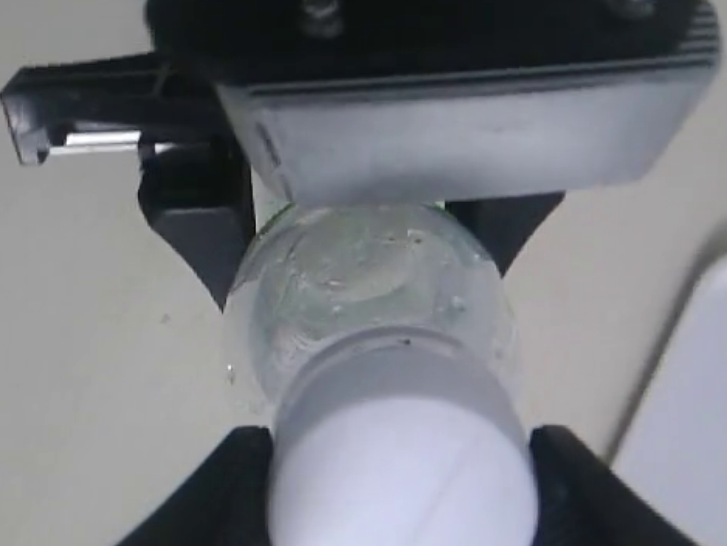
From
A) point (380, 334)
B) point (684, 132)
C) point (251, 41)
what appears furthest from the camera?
point (684, 132)

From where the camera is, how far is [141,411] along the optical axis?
322 mm

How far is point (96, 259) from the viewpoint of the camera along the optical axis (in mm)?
312

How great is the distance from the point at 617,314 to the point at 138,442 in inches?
9.01

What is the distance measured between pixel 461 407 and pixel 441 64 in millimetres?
47

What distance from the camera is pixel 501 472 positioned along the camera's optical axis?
10.1cm

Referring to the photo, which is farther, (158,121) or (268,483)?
(158,121)

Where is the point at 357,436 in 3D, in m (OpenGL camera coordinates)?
(-0.001, -0.022, -0.102)

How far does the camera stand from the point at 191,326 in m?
0.32

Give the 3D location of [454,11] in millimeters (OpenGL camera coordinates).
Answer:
(13, 37, -107)

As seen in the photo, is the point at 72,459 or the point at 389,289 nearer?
the point at 389,289

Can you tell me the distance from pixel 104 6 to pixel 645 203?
257 millimetres

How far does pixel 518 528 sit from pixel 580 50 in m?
0.07

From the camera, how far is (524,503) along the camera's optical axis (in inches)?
4.00

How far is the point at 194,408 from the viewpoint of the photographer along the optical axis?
32.7cm

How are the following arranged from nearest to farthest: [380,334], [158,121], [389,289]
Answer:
[380,334] → [389,289] → [158,121]

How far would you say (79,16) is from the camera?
302mm

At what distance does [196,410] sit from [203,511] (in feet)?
0.80

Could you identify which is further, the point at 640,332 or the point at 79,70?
the point at 640,332

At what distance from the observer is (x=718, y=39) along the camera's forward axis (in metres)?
0.11

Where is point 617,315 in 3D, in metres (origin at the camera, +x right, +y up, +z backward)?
(0.125, -0.021, -0.371)

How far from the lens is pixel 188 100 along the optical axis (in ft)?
0.59

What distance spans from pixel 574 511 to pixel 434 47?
0.06 meters
